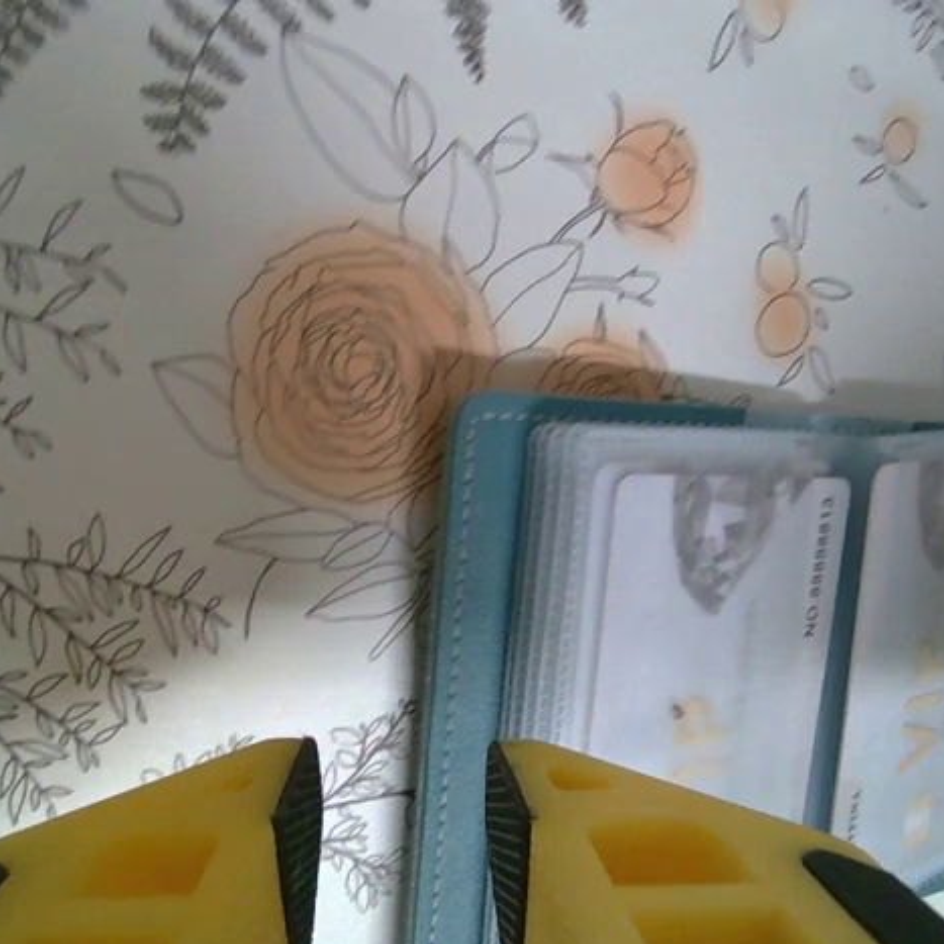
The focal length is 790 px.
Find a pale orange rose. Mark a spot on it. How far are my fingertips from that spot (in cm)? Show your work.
Where the fingertips would meet: at (404, 774), depth ≈ 9.4 cm
Pale orange rose: at (362, 338), depth ≈ 11.2 cm
Ahead = object depth - fingertip depth = 11.2 - 9.4 = 1.8 cm
Right of the fingertips ≈ -0.6 cm
Down from the fingertips ≈ -5.5 cm
Straight-line distance = sqrt(ahead^2 + right^2 + down^2) = sqrt(1.8^2 + (-0.6)^2 + (-5.5)^2) = 5.8 cm
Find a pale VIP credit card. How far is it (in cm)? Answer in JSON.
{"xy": [928, 777], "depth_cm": 15.8}
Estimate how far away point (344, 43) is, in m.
0.105
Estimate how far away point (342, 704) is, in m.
0.119
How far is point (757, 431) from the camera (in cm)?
12.7
